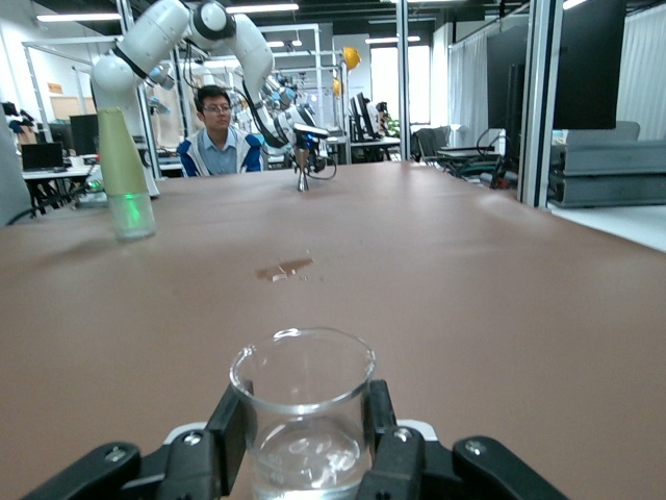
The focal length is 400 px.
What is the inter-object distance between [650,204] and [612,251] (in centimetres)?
40.7

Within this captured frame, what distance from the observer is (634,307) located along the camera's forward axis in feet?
1.22

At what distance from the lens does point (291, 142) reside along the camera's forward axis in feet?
3.88

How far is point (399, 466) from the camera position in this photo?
0.10 meters

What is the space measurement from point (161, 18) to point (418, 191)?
0.83m

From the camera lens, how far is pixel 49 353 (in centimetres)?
35.8

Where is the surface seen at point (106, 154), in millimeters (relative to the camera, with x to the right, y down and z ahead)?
(-399, -170, 698)

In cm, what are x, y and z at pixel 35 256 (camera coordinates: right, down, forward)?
(-51.0, 0.8, 67.9)

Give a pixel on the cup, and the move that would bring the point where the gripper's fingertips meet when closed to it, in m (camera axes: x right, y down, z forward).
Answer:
(303, 411), offset (0.001, -0.010, -0.039)

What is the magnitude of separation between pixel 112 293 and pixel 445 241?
46.4 centimetres

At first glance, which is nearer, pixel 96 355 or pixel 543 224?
pixel 96 355

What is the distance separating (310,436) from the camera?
131mm

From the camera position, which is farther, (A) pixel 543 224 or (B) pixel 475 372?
(A) pixel 543 224

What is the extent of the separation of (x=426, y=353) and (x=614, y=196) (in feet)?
2.36

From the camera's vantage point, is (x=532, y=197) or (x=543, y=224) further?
(x=532, y=197)

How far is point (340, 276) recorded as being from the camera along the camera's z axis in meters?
0.50

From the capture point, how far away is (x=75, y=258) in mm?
657

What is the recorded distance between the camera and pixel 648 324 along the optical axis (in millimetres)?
341
